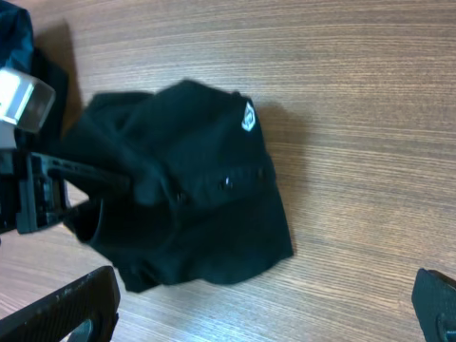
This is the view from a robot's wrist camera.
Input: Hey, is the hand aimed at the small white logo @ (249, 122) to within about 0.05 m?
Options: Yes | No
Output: Yes
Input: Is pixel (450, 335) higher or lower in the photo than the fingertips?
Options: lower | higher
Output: lower
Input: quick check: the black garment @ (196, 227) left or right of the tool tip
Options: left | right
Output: left
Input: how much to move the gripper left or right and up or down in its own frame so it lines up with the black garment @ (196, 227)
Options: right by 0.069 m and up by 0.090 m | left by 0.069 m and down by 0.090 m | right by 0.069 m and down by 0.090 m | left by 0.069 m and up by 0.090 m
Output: left by 0.069 m and down by 0.090 m
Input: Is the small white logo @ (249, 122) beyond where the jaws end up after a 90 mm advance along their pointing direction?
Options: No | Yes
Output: Yes
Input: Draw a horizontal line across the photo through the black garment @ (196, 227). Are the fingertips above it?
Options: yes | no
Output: no
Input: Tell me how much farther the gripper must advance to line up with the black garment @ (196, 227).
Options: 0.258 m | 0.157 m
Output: 0.157 m
